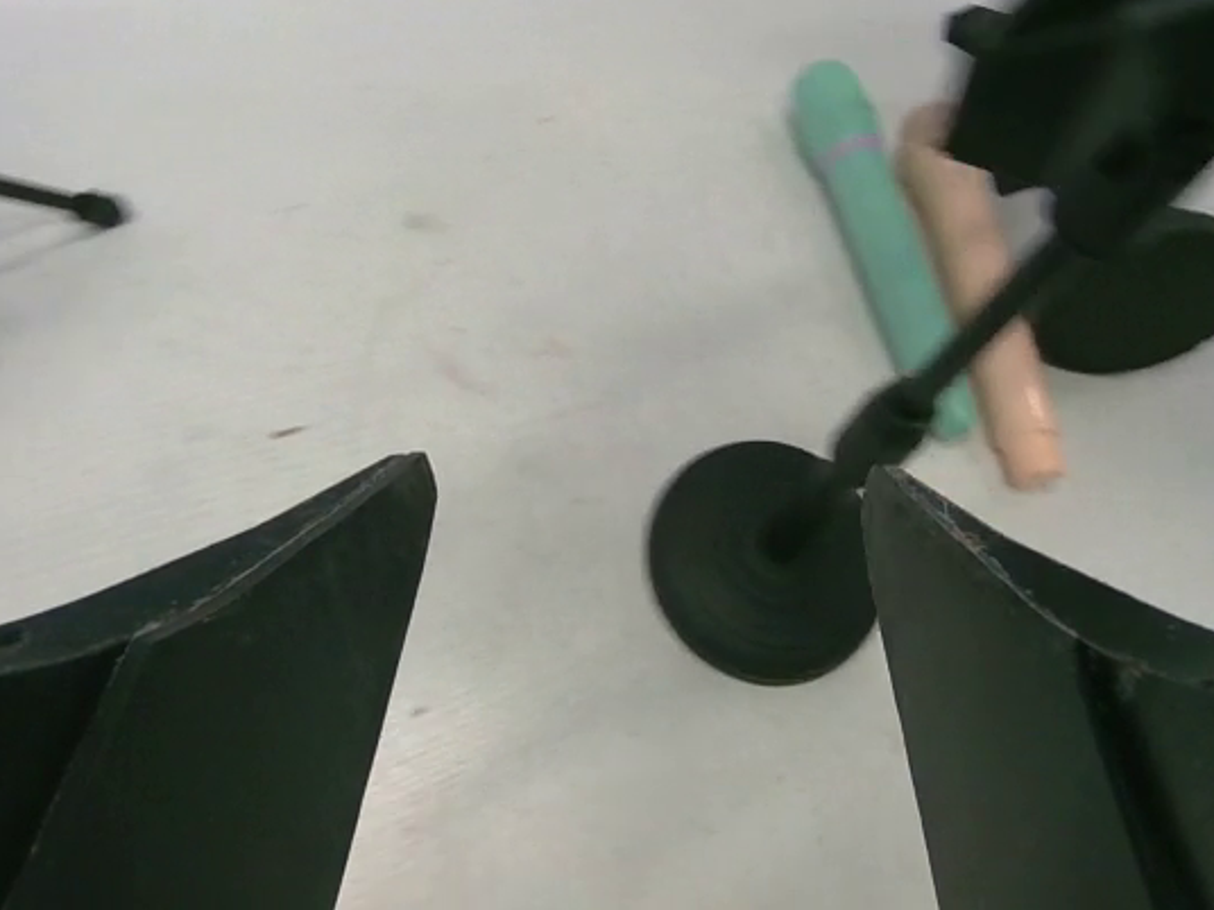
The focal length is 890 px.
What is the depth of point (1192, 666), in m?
0.07
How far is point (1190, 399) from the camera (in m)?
0.50
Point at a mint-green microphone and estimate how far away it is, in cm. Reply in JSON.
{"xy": [836, 121], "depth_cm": 50.5}
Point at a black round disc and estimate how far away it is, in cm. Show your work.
Pixel: (771, 623)
Opposite edges: (741, 445), (775, 685)
Size in pixels = sqrt((775 - 741)^2 + (685 - 445)^2) = 242 px
Real size: about 10.7 cm
Depth = focal length * real size / size in pixels = 890 * 10.7 / 242 = 39.4 cm
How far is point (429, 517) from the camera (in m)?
0.15
